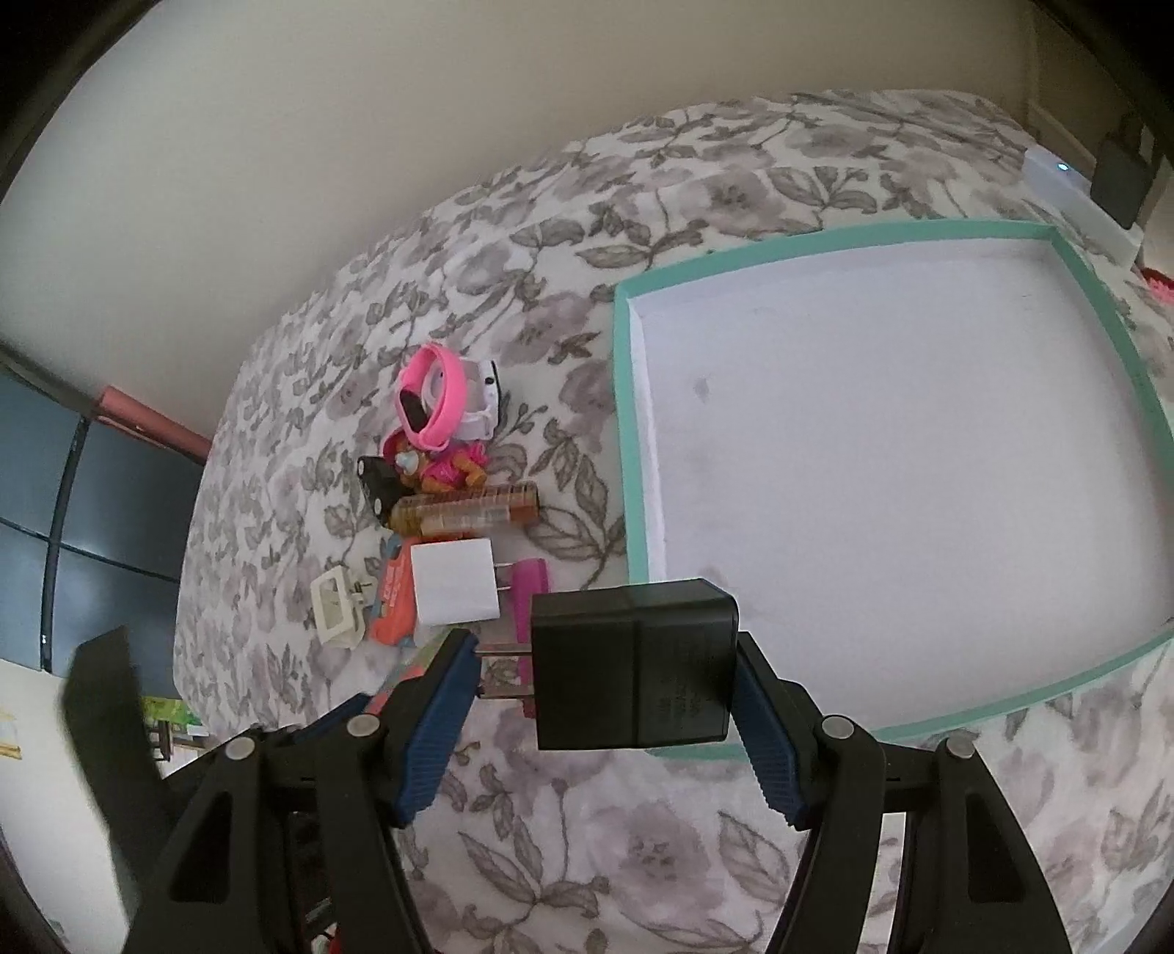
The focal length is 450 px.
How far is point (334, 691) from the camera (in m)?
0.285
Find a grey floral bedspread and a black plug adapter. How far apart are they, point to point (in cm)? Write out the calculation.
Grey floral bedspread: pixel (621, 853), depth ≈ 17.2 cm
Black plug adapter: pixel (633, 667), depth ≈ 10.3 cm
Gap in the image plane ≈ 12.4 cm
Depth gap = 17.2 - 10.3 = 6.9 cm
Distance = √(gap in the image plane² + depth gap²) = √(12.4² + 6.9²) = 14.2 cm
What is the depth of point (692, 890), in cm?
15.1
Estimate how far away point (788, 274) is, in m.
0.207
